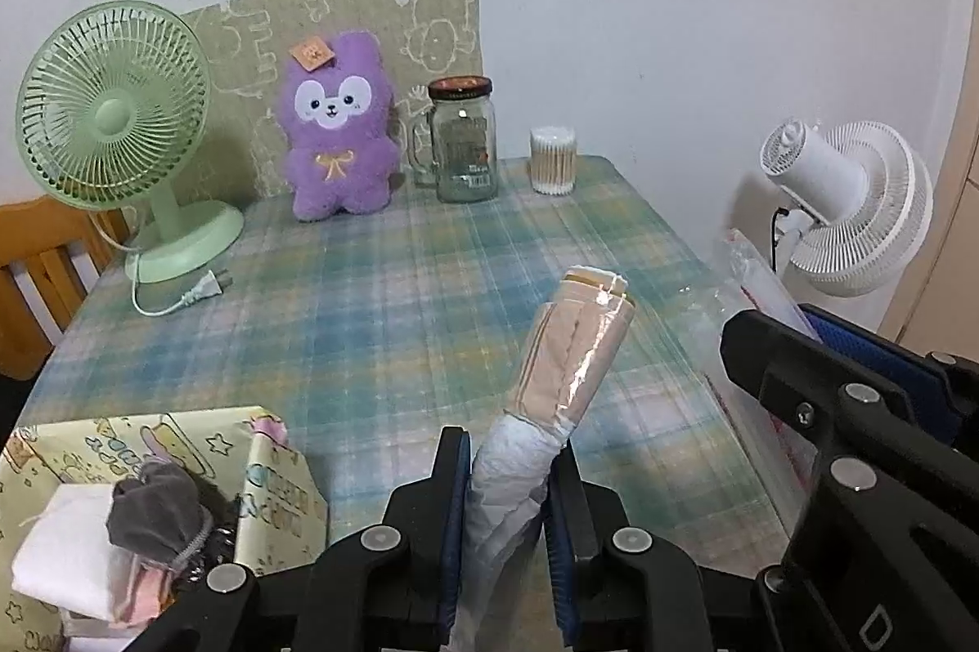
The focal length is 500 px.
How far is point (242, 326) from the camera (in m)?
0.425
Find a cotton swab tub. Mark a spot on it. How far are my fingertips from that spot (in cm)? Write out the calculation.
Where the fingertips would meet: at (497, 444), depth ≈ 13.1 cm
Cotton swab tub: at (553, 159), depth ≈ 57.2 cm
Ahead = object depth − fingertip depth = 57.2 − 13.1 = 44.1 cm
Right of the fingertips ≈ 6.5 cm
Down from the fingertips ≈ -21.6 cm
Total distance = √(ahead² + right² + down²) = √(44.1² + 6.5² + (-21.6)²) = 49.5 cm
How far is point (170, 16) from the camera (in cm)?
34.0
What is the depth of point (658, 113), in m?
0.684
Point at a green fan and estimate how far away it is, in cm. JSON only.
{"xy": [116, 135], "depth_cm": 35.2}
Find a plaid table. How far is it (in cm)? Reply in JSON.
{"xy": [370, 314], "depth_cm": 43.1}
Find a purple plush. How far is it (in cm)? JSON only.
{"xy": [333, 143], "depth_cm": 52.6}
